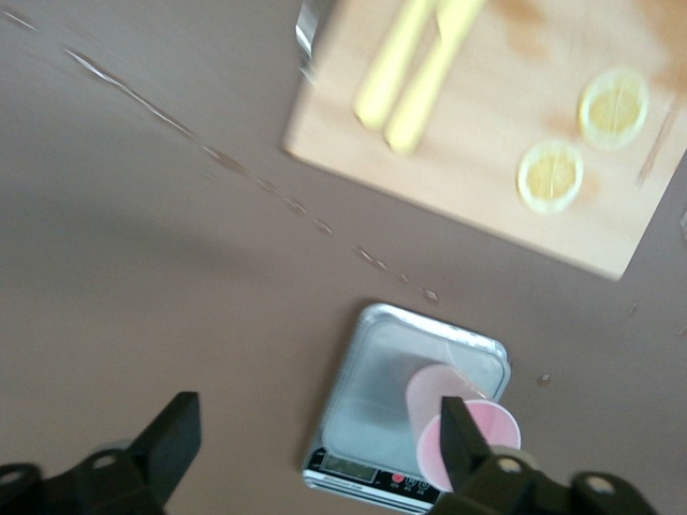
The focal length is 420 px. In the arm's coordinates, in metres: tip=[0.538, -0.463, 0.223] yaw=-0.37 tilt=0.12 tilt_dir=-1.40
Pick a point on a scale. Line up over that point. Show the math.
Scale: at (361, 456)
Spot straight below the gripper: (321, 282)
Error right in the image ≈ 0.033 m
Error up in the image ≈ -0.163 m
Image right, in the arm's axes = (cos(yaw), sin(yaw)) = (cos(-0.37), sin(-0.37)) = (0.932, -0.362)
Image up, in the arm's axes = (-sin(yaw), cos(yaw)) = (0.362, 0.932)
Move = error right × image right + error up × image up = 0.033 × (0.932, -0.362) + (-0.163) × (0.362, 0.932) = (-0.028, -0.164) m
Target = tip + move = (0.538, -0.463) + (-0.028, -0.164) = (0.510, -0.627) m
Distance to move = √((-0.028)² + (-0.164)²) = 0.166 m
Lined up to begin with (within 0.02 m)? 0.166 ≥ 0.02, so no
